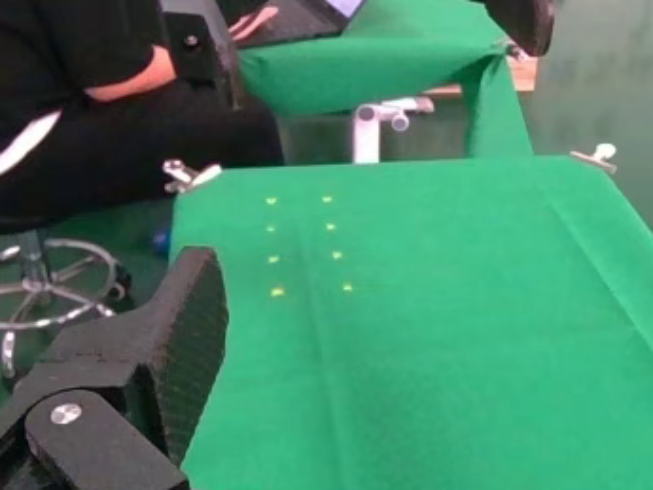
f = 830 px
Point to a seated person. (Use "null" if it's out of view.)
[21, 40]
